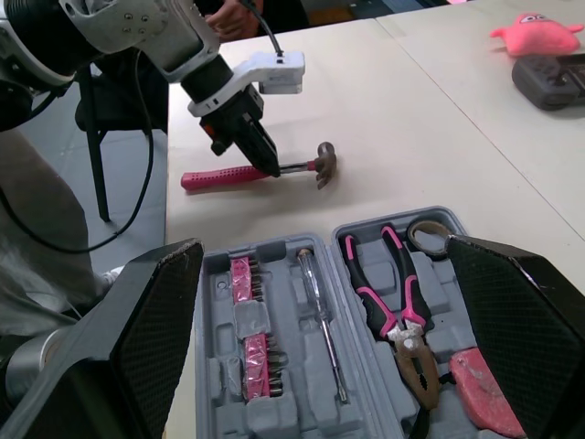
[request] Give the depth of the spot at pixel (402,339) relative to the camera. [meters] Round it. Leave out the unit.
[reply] 0.27
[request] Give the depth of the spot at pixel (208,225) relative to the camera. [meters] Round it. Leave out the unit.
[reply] 0.38
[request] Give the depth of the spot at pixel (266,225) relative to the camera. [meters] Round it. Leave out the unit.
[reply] 0.37
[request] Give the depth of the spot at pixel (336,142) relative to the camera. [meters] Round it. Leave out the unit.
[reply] 0.45
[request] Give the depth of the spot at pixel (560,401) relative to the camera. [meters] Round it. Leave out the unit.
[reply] 0.06
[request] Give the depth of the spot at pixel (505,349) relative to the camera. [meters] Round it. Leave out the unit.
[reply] 0.08
